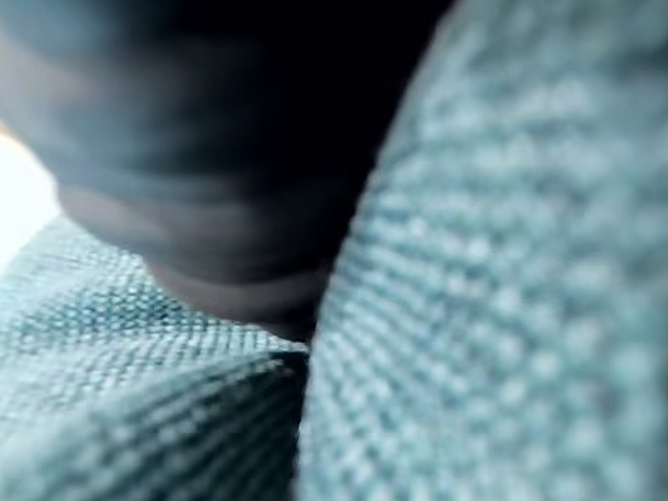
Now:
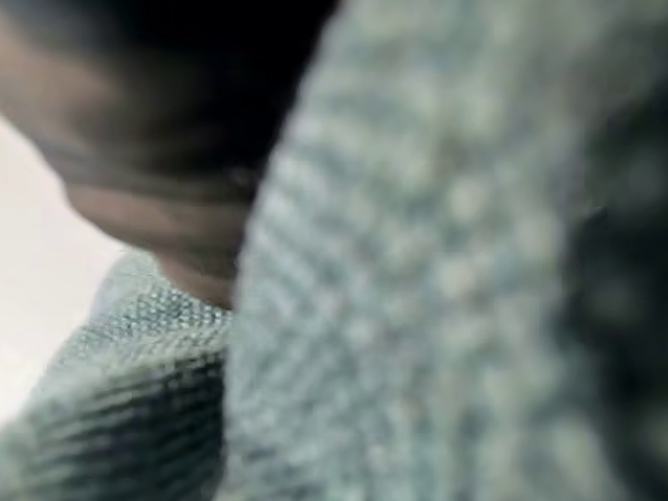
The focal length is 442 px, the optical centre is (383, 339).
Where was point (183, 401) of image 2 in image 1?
on the gripper
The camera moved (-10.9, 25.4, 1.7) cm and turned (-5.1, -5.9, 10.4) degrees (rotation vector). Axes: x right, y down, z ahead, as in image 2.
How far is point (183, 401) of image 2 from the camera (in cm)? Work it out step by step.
Same point in image 1: it moves with the camera, so can't triangulate
Depth ≈ 5.6 cm
